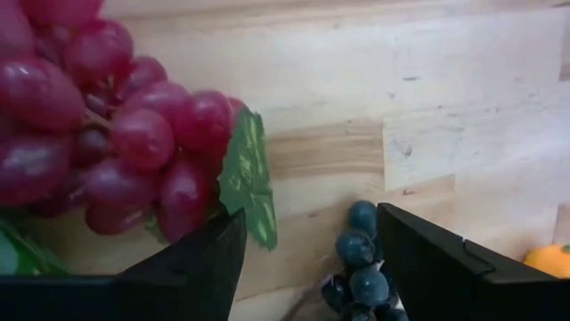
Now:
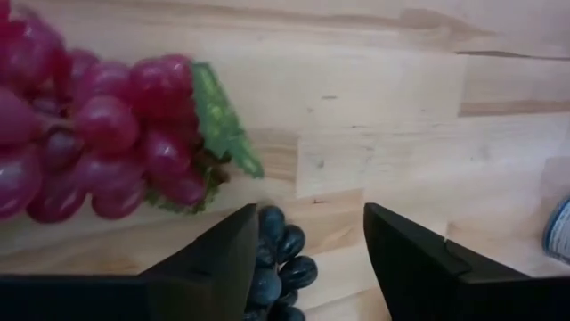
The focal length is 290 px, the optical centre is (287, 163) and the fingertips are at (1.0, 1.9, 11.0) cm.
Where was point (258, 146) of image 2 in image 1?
[340, 139]
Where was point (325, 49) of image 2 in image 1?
[402, 27]
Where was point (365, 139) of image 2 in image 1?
[453, 120]
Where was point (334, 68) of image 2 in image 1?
[413, 46]
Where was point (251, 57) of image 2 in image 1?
[326, 47]
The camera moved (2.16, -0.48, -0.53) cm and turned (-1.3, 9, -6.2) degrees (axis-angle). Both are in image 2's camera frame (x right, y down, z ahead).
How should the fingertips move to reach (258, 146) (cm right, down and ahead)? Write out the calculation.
Same point in image 1: (340, 139)
Lens distortion: small
Without the rotation = (340, 139) rotated by (1.3, -9, 6.2) degrees = (297, 136)
Disparity in x = 297 - 258 = 39 px
Pixels from centre = 297 - 287 = 10 px
Depth = (focal length * move right - pixels from centre * move ahead) / disparity = (290 * 2.16 - 10 * (-0.53)) / 39 = (626.4 - (-5.3)) / 39 = 631.7 / 39 = 16.2 cm
Right of the camera = (x - centre x) * depth / focal length = (258 - 287) * 16.2 / 290 = -1.6 cm
Down from the camera = (y - centre y) * depth / focal length = (146 - 163) * 16.2 / 290 = -0.9 cm
Offset = (right, down, depth) - fingertips = (-1.6, -0.9, 16.2) - (1.0, 1.9, 11.0) = (-2.6, -2.8, 5.2) cm
Is that point where the fingertips would close? no
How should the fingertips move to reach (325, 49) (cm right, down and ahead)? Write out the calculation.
Same point in image 1: (402, 27)
Lens distortion: small
Without the rotation = (402, 27) rotated by (1.3, -9, 6.2) degrees = (366, 36)
Disparity in x = 366 - 325 = 41 px
Pixels from centre = 366 - 287 = 79 px
Depth = (focal length * move right - pixels from centre * move ahead) / disparity = (290 * 2.16 - 79 * (-0.53)) / 41 = (626.4 - (-41.87)) / 41 = 668.27 / 41 = 16.3 cm
Right of the camera = (x - centre x) * depth / focal length = (325 - 287) * 16.3 / 290 = 2.1 cm
Down from the camera = (y - centre y) * depth / focal length = (49 - 163) * 16.3 / 290 = -6.4 cm
Offset = (right, down, depth) - fingertips = (2.1, -6.4, 16.3) - (1.0, 1.9, 11.0) = (1.1, -8.3, 5.3) cm
Is that point where the fingertips would close? no
